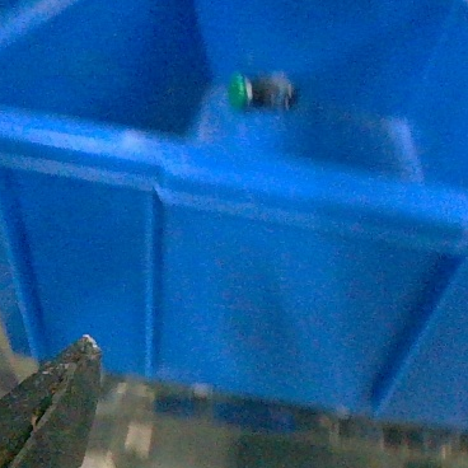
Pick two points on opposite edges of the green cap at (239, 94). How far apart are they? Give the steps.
Physical span: about 4.0 cm
Edges: (239, 73), (239, 108)
Span in the image = 108 - 73 = 35 px
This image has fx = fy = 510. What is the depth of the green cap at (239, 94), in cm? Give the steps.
Distance from the camera = focal length * physical span / span in the image = 510 * 4.0 / 35 = 58.3 cm
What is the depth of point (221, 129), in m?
0.556
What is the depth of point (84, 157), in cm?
19.8
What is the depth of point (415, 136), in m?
0.601
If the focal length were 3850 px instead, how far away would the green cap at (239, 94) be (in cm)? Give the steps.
Distance from the camera = focal length * physical span / span in the image = 3850 * 4.0 / 35 = 440.0 cm
